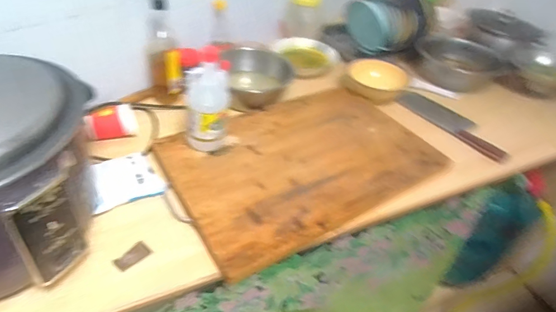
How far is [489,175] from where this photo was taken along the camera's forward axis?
34.09 inches

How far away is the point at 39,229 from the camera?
0.459 meters

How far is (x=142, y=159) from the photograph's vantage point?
2.377 feet

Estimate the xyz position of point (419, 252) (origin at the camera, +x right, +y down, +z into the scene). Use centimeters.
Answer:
(36.1, 24.5, 96.7)

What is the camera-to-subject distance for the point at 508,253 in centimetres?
153.7

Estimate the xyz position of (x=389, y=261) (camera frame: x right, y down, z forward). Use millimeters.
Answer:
(273, 258, 932)

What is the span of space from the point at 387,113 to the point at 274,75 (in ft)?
1.023

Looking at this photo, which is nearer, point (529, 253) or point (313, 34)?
point (313, 34)

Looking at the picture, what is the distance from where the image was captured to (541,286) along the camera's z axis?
1.532m

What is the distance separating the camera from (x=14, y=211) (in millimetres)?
411

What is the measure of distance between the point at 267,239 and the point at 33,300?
1.185 feet

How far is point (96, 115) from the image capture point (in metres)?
0.768

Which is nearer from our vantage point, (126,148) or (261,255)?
(261,255)

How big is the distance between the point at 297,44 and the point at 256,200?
0.622m

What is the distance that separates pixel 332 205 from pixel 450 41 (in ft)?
2.871

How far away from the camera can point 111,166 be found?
0.684 metres

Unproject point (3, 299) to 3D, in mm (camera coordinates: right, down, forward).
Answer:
(-397, 206, 529)

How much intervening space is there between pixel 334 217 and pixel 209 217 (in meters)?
0.225

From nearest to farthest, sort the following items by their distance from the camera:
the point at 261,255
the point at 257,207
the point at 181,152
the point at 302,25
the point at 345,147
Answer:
the point at 261,255, the point at 257,207, the point at 181,152, the point at 345,147, the point at 302,25

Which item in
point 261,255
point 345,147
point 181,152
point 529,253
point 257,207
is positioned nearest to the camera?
point 261,255

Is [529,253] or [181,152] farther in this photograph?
[529,253]

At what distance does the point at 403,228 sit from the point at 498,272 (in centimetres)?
103.7

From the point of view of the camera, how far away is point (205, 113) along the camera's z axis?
2.316 ft
